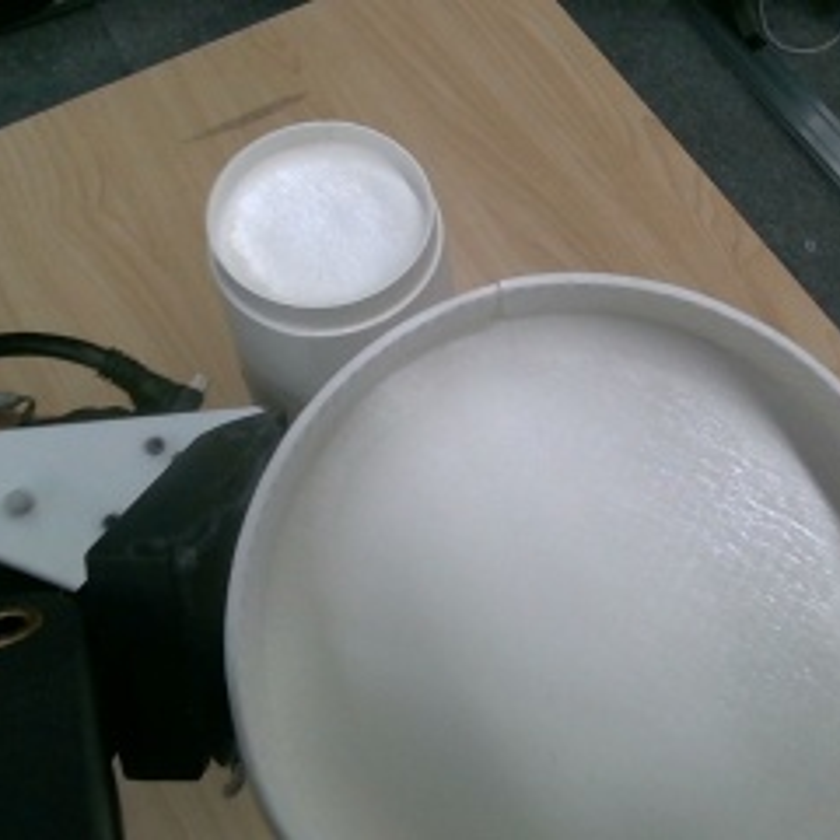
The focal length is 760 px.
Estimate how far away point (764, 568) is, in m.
0.08
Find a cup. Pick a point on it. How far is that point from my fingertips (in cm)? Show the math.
Where the fingertips would meet: pixel (545, 463), depth ≈ 11.2 cm
Cup: pixel (330, 264), depth ≈ 20.3 cm
Ahead = object depth − fingertip depth = 20.3 − 11.2 = 9.1 cm
Right of the fingertips ≈ -5.0 cm
Down from the fingertips ≈ -4.8 cm
Straight-line distance = √(ahead² + right² + down²) = √(9.1² + (-5.0)² + (-4.8)²) = 11.4 cm
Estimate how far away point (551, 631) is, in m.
0.07
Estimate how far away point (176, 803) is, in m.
0.37
